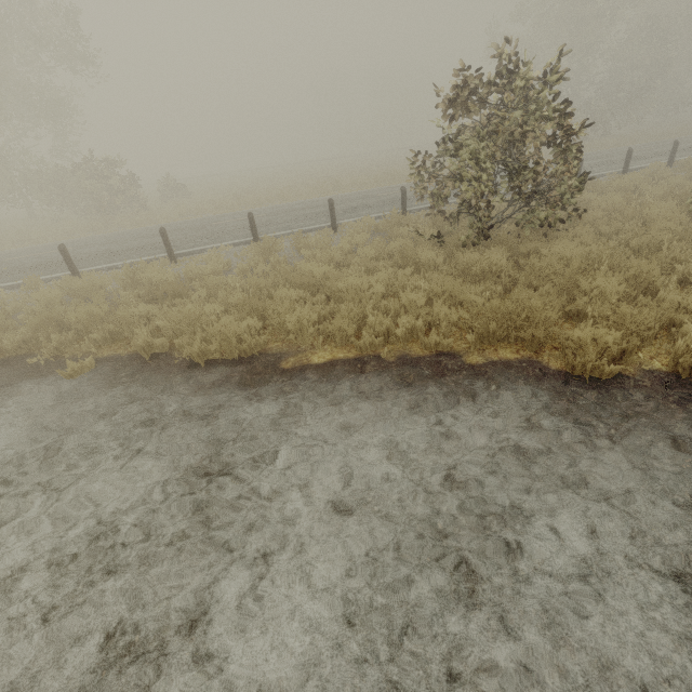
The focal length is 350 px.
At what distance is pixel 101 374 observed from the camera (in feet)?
18.7

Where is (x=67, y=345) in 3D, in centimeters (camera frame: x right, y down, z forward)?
(-526, -1, 653)

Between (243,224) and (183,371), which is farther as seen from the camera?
(243,224)

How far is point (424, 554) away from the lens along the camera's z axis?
110 inches

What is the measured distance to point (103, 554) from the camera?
312 centimetres

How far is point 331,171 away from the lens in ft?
106

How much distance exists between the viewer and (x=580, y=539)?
9.07 ft

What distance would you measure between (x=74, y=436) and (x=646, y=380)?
7.14 m

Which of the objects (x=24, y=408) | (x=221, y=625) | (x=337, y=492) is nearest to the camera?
(x=221, y=625)

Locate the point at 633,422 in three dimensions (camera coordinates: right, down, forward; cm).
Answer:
(299, 80, 361)

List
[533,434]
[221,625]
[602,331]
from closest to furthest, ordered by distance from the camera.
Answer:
[221,625] → [533,434] → [602,331]

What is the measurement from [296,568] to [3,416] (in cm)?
516

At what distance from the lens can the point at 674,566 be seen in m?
2.53

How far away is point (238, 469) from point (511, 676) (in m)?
2.80

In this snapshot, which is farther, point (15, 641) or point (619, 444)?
point (619, 444)

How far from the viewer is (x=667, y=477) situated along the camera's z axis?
3084mm

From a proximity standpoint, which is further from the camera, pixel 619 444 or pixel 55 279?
pixel 55 279

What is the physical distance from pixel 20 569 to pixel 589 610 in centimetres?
464

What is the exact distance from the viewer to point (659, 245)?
6746 mm

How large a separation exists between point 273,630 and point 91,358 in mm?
5360

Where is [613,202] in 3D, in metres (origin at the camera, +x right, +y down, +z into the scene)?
(7.72, -4.13, 9.98)

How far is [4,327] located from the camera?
7547 millimetres
